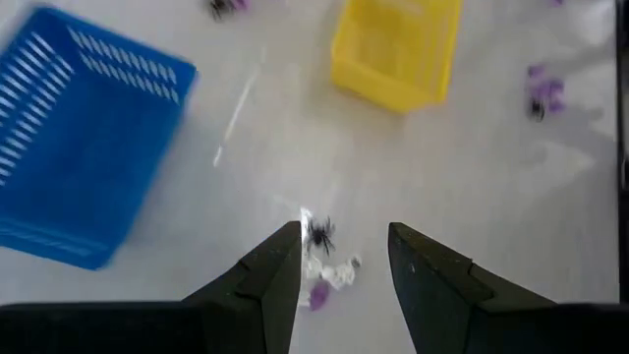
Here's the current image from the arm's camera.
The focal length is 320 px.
Operator: From this vantage point, how far off is pixel [309, 242] in meters?
Robot: 0.285 metres
Operator: Straight-line distance, pixel [486, 123] to pixel [367, 115] in meters?
Robot: 0.154 metres
Operator: Depth-wise, pixel [150, 134] or pixel [367, 115]: which comes first?
Robot: pixel [150, 134]
Operator: How much extra depth does pixel [312, 198] have over pixel [148, 245] in meters?
Robot: 0.044 metres
Operator: Work out which of pixel [339, 262] and pixel [486, 123] is closer to the camera.
Robot: pixel [339, 262]
Operator: Distance from pixel [150, 134] to pixel [148, 245] in meters?
Robot: 0.092 metres
